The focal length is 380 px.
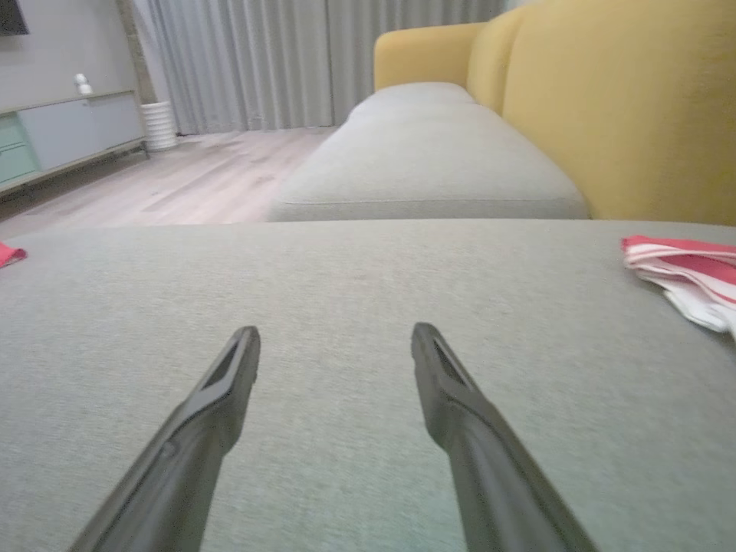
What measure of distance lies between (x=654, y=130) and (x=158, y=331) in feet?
2.12

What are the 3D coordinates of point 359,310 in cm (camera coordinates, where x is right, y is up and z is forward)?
(-0.6, -2.5, 27.5)

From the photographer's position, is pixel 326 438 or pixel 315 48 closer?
pixel 326 438

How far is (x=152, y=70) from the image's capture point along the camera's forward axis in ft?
10.66

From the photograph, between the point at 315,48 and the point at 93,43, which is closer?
the point at 93,43

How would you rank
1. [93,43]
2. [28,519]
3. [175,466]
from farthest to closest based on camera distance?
[93,43] → [28,519] → [175,466]

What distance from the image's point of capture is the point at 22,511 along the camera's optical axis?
15.7 centimetres

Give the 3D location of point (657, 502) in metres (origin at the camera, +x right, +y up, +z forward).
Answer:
(0.123, -0.096, 0.161)

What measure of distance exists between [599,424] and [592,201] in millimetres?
583

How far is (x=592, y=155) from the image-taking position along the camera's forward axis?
70.2cm

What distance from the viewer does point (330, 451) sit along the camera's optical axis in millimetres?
180

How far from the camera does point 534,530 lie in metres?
0.06

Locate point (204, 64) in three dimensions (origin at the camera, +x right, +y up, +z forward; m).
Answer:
(-1.525, 1.977, 3.515)

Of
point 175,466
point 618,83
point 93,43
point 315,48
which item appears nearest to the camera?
point 175,466

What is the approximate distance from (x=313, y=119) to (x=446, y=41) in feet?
5.16

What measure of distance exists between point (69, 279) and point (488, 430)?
1.382 feet

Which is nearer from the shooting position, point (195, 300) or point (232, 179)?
point (195, 300)

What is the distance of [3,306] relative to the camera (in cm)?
30.8

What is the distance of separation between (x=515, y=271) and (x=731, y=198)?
0.41 m

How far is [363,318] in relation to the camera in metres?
0.27

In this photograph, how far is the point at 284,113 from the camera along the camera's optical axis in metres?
3.71

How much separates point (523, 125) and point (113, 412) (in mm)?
1252

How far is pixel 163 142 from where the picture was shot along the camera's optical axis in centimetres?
321.0
